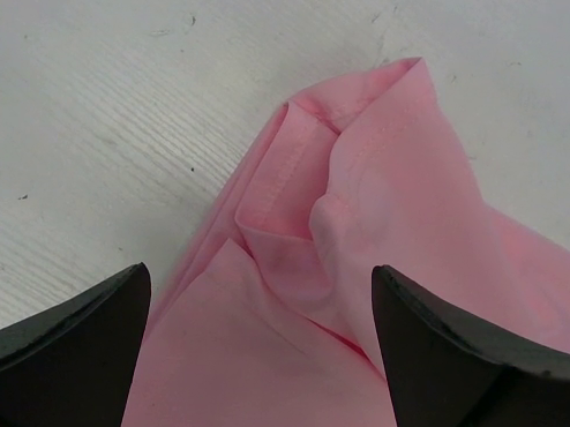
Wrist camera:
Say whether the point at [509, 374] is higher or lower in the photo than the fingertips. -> lower
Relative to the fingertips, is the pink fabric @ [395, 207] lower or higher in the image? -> higher
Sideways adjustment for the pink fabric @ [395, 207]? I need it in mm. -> 62 right
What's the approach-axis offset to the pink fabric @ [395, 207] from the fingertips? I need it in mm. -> 67
